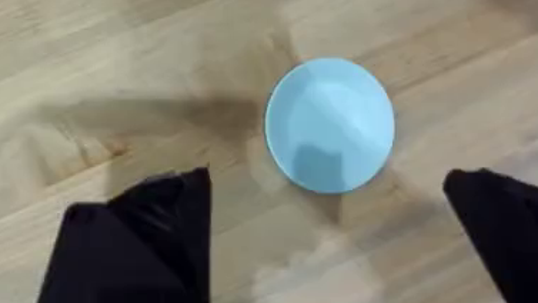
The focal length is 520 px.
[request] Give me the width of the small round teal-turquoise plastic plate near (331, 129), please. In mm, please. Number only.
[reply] 113
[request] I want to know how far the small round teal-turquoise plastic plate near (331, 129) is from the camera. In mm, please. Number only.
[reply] 444
